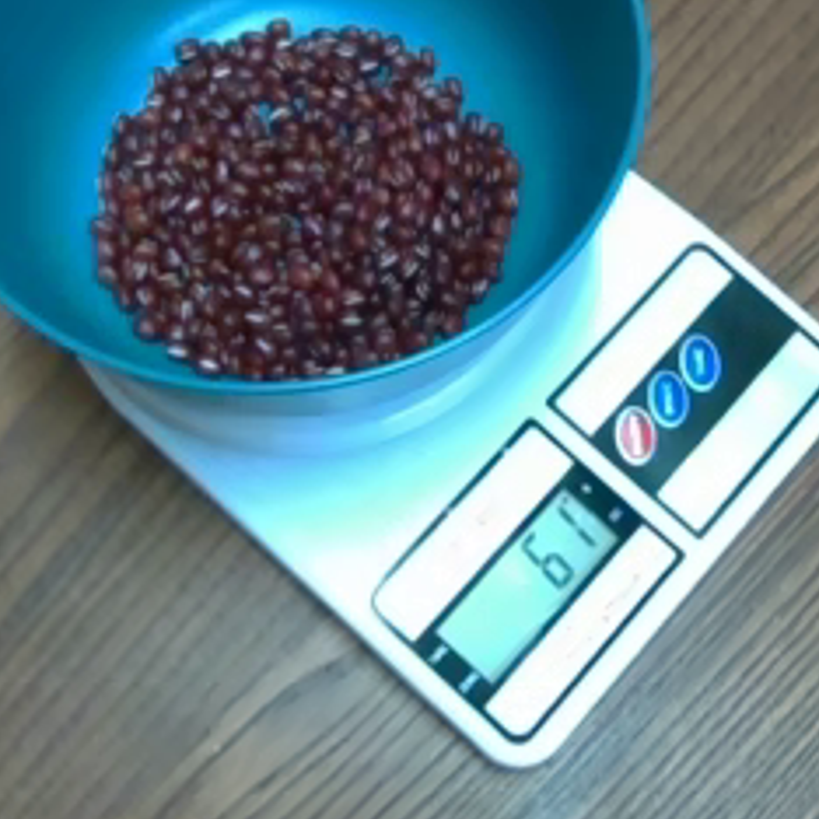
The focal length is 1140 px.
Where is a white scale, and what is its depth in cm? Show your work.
Position in the image: (498, 498)
Edge pixels: (305, 578), (653, 190)
Span in the image = sqrt((653 - 305)^2 + (578 - 190)^2) = 521 px
Actual span: about 14.9 cm
Distance from the camera = focal length * actual span / span in the image = 1140 * 14.9 / 521 = 32.6 cm
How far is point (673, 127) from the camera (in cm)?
36.6
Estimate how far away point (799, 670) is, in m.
0.310
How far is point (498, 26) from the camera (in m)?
0.313
